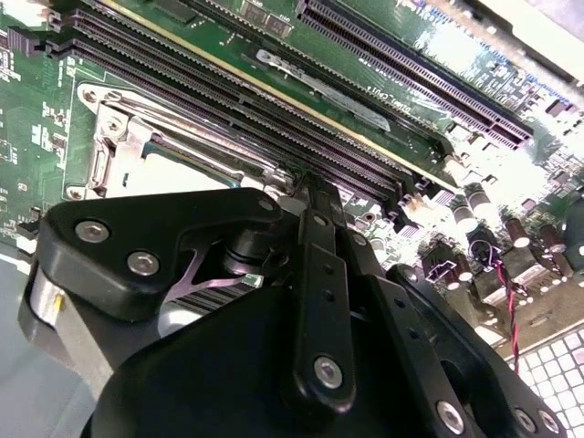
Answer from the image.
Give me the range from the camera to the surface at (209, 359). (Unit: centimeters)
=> I'd estimate 6.5 centimeters.
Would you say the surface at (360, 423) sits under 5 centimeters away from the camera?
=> no
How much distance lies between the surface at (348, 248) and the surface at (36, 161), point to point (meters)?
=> About 0.147 meters, straight-line.
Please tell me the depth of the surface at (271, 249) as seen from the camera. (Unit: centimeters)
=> The depth is 11.3 centimeters.
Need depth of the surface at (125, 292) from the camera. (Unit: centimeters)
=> Somewhere near 6.8 centimeters.
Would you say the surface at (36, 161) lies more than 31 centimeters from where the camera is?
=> no
